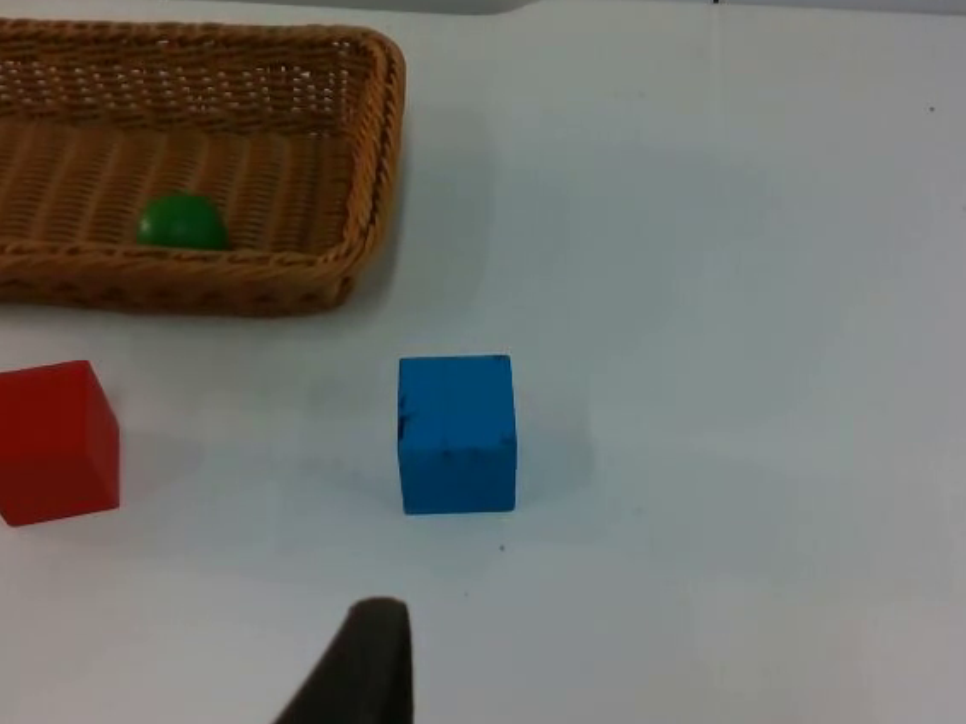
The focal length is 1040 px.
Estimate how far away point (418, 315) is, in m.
0.539
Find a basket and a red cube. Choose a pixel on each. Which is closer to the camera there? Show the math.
Basket: pixel (369, 175), depth ≈ 51.4 cm
Red cube: pixel (46, 439), depth ≈ 42.5 cm
Comparison: 42.5 < 51.4
Answer: red cube
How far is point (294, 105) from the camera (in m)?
0.605
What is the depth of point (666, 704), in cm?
40.4
